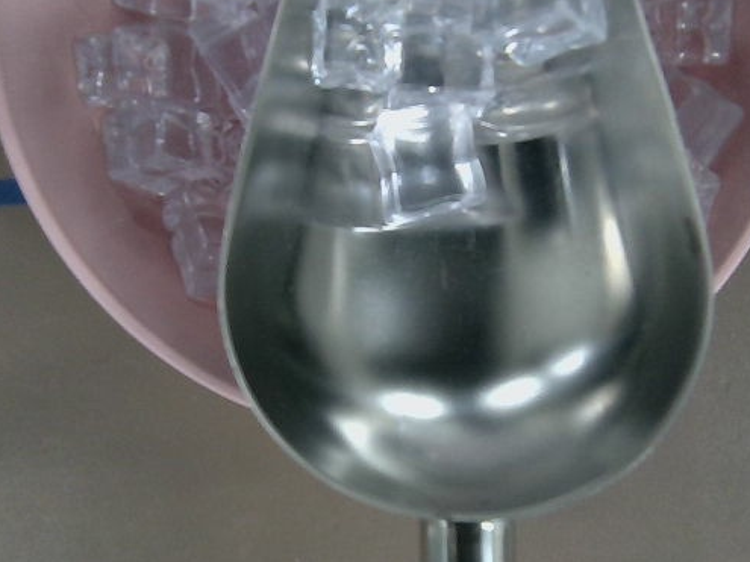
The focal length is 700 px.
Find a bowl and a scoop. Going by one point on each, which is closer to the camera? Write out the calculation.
Bowl: at (37, 6), depth ~ 18.3 cm
Scoop: at (468, 367), depth ~ 14.5 cm
Compare the depths: 14.5 < 18.3
Closer: scoop
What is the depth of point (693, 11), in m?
0.195
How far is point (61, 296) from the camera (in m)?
0.261
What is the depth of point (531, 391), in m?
0.143
